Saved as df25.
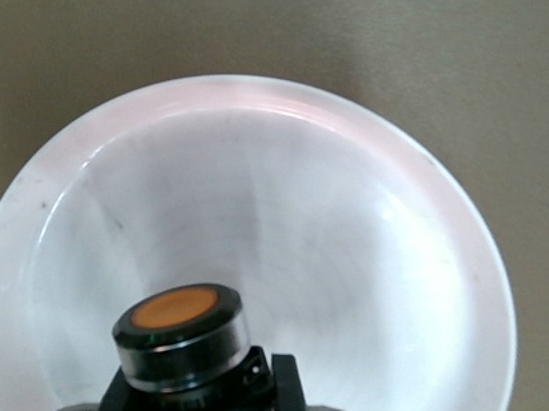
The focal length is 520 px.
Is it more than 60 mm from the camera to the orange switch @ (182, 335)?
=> Yes
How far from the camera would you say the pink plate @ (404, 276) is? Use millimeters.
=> Around 179 mm
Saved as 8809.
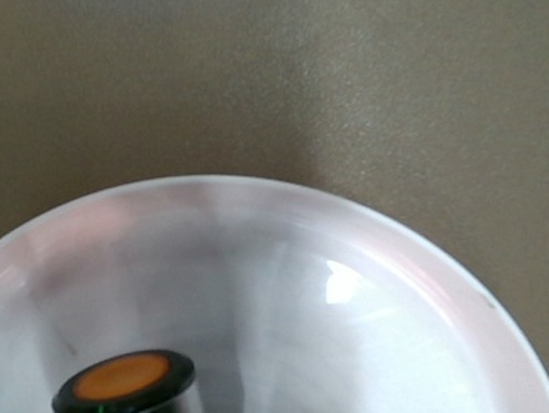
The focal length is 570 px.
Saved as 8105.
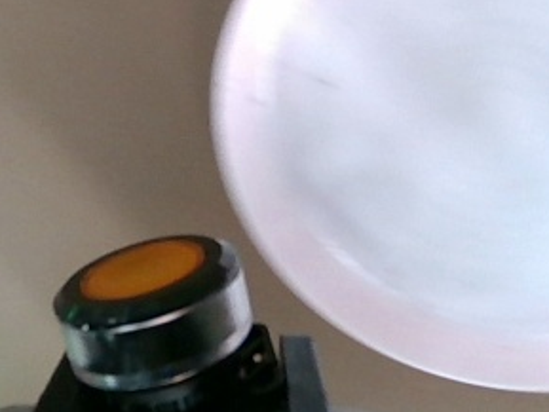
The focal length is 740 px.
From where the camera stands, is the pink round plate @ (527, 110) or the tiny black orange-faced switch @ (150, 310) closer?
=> The tiny black orange-faced switch
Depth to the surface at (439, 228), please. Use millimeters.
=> Around 267 mm
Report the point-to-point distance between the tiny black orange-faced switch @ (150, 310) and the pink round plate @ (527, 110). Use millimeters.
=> Around 154 mm
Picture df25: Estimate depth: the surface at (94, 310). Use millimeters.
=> Around 187 mm
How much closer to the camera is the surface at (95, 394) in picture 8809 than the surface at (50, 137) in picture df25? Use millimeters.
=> 53 mm
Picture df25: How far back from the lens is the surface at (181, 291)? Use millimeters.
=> Around 148 mm
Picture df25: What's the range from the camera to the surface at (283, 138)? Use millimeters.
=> Around 168 mm
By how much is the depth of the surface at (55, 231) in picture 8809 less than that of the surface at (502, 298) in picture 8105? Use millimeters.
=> 135 mm
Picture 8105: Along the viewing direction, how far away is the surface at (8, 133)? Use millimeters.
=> Around 324 mm
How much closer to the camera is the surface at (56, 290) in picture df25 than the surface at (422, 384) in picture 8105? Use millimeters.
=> 124 mm
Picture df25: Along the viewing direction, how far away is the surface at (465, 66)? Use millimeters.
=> Around 169 mm
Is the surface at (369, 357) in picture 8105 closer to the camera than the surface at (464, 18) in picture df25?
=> No
